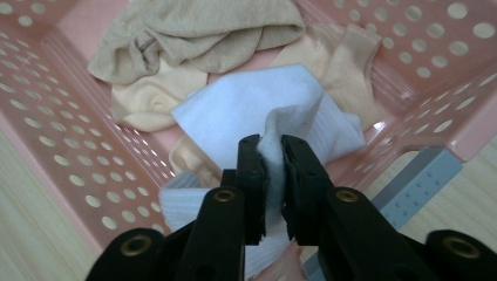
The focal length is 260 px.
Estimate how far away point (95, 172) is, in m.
0.15
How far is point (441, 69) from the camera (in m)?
0.15
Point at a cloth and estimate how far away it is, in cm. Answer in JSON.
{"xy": [204, 36], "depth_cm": 18.8}
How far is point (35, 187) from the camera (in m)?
0.22
